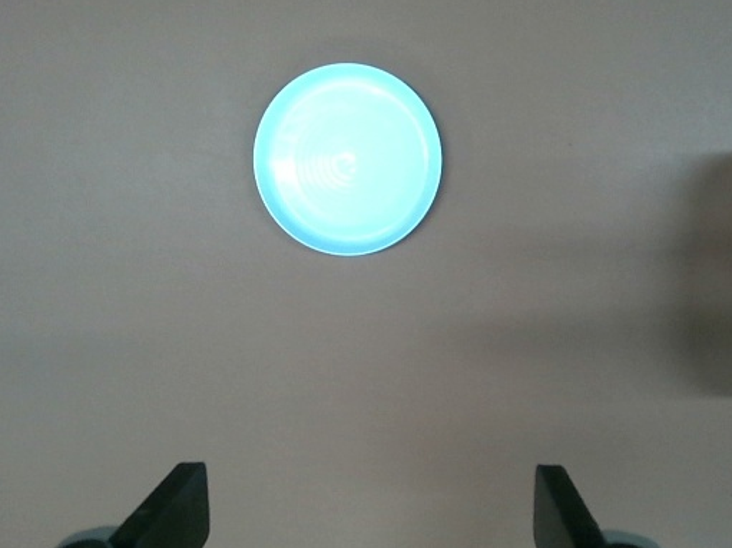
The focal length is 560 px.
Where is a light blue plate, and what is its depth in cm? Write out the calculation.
Position in the image: (348, 155)
Endpoints: (347, 63), (347, 255)
Span in pixels = 255 − 63 = 192 px
Physical span ≈ 18.6 cm
Distance from the camera = focal length × physical span / span in pixels = 560 × 18.6 / 192 = 54.2 cm
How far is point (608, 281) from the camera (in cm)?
57.4
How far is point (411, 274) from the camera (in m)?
0.578
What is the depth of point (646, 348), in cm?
58.4
